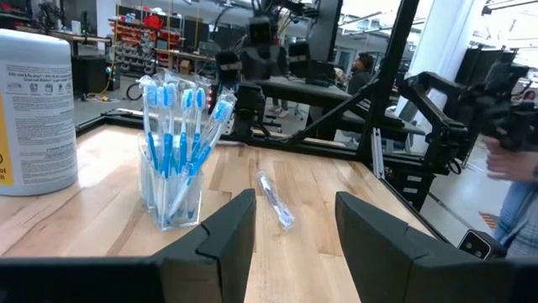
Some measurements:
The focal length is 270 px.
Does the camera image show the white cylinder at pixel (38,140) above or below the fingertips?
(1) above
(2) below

(1)

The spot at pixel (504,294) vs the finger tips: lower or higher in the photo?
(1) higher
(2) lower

(2)

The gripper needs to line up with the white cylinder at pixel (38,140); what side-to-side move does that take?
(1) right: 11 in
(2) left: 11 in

(2)

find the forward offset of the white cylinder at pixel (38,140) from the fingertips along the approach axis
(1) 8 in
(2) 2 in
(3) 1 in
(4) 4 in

(1)

